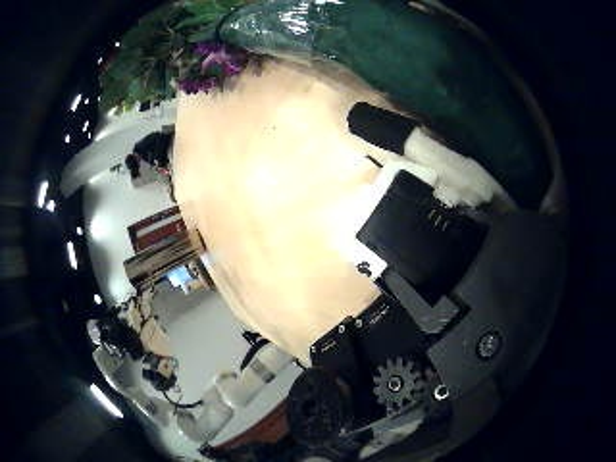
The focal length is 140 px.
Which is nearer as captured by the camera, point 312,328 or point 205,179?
point 312,328

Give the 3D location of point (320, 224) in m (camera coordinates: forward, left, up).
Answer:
(0.111, -0.014, 0.003)

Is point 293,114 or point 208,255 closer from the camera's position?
point 293,114

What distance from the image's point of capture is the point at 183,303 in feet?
7.330

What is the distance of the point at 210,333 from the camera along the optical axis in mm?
1878

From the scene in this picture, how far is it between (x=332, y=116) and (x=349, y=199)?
0.172 feet

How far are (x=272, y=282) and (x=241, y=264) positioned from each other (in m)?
0.087

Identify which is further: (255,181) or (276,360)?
(276,360)

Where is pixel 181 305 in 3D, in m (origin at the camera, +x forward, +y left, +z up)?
(2.190, 2.430, -1.564)

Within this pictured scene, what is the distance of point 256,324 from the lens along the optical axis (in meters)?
0.391

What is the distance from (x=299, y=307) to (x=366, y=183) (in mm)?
169

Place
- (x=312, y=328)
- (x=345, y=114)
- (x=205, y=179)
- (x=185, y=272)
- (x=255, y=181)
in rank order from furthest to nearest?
(x=185, y=272), (x=205, y=179), (x=312, y=328), (x=255, y=181), (x=345, y=114)

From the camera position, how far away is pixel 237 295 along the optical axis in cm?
38.3

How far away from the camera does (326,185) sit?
0.095 meters

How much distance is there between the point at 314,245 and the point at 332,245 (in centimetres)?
1.7

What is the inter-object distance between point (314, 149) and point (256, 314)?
0.392 meters

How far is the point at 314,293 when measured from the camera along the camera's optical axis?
14.7cm

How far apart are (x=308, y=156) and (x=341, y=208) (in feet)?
0.137

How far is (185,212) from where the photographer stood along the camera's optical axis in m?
0.495

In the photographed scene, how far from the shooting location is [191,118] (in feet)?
0.672

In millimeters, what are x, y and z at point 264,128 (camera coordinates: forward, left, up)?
(108, 32, 84)

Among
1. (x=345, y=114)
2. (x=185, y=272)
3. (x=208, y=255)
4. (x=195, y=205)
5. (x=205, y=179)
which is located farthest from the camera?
(x=185, y=272)

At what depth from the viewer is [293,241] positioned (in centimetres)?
13.7
